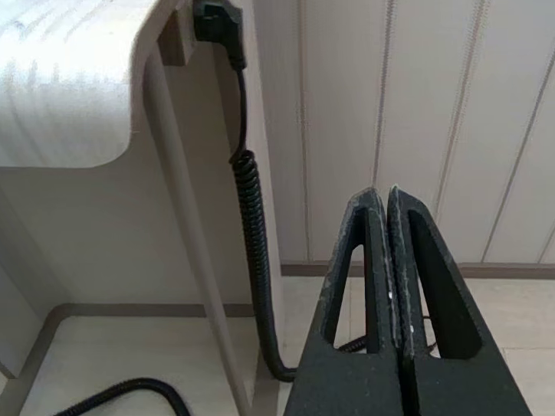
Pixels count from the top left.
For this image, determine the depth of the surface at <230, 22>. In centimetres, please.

It's 36.7 cm away.

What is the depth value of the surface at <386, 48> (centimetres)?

Estimated at 57.2 cm.

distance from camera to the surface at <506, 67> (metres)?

I'd estimate 0.565 m.

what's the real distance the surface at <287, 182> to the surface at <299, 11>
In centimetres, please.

approx 25.5 cm

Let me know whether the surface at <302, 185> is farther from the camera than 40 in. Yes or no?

No.

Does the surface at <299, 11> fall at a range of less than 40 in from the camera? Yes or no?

Yes.

